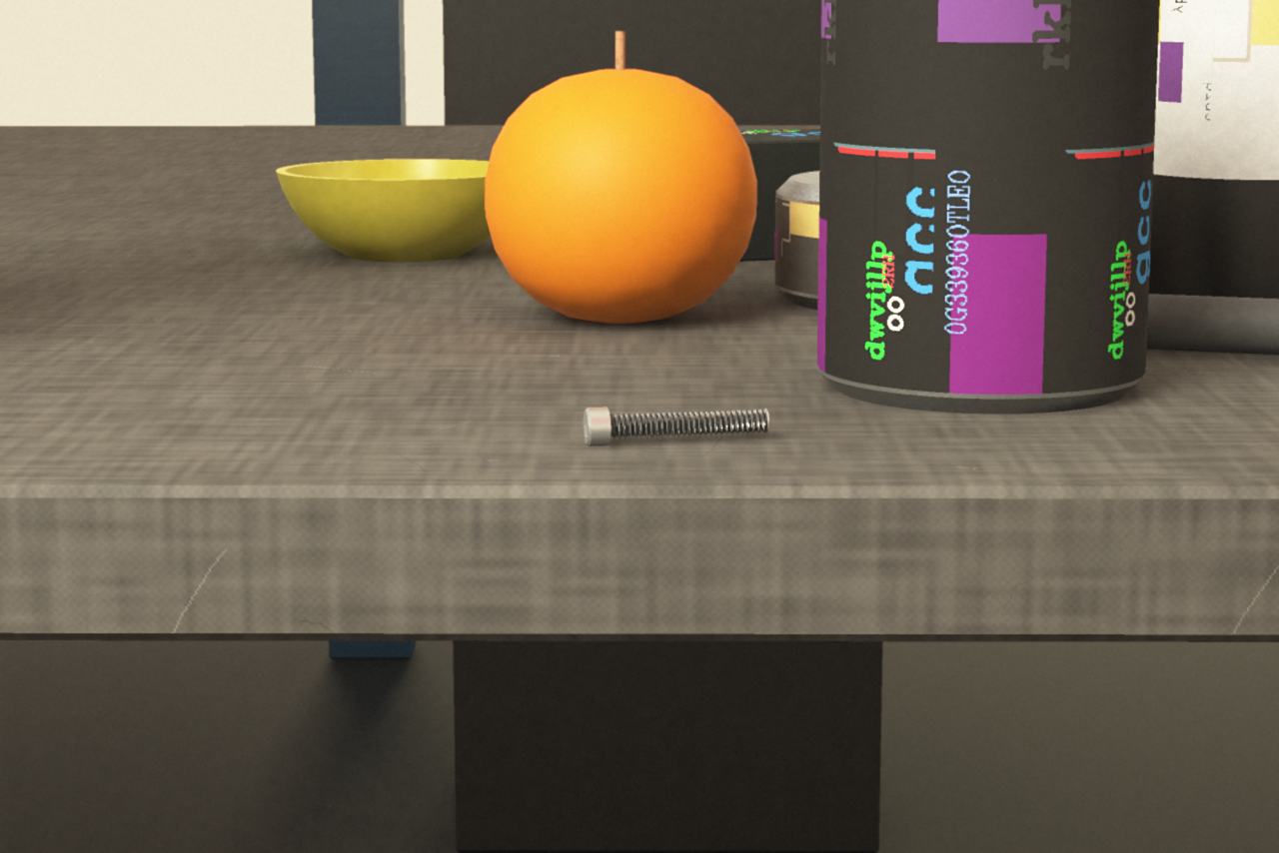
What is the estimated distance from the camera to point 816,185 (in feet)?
2.197

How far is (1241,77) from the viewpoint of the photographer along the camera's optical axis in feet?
2.045

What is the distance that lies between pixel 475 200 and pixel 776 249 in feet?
0.411

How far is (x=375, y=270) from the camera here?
0.766 m

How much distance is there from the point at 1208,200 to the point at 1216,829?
2010 millimetres

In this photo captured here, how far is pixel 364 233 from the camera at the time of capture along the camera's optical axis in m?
0.772

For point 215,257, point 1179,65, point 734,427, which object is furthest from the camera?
point 215,257

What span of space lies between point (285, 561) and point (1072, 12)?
19.9 centimetres

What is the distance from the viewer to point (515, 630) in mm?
451

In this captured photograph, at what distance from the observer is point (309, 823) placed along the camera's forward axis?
2.551 meters

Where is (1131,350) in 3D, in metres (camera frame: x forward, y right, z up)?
(0.527, 0.108, 0.017)

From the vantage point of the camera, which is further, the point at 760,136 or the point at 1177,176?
the point at 760,136

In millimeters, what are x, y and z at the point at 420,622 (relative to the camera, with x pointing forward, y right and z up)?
(451, -41, -37)

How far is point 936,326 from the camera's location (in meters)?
0.513

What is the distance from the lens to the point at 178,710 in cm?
293.8

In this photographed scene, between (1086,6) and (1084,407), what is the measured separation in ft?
0.283

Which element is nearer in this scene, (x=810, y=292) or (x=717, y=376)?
(x=717, y=376)

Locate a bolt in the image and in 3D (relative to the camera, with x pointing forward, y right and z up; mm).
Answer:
[669, 424], at (484, 6, 0)
